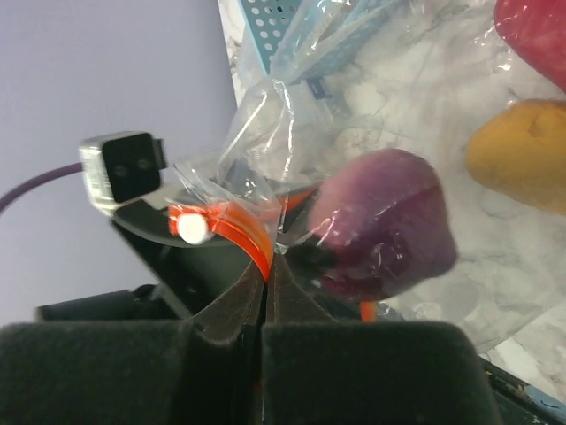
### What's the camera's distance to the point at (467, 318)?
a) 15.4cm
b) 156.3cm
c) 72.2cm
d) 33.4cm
d

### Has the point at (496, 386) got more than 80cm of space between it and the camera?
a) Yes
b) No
b

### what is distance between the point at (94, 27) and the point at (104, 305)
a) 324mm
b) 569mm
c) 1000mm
b

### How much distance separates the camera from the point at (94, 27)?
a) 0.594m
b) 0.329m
a

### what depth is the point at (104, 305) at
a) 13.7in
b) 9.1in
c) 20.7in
b

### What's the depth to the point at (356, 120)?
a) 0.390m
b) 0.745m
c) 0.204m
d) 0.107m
a

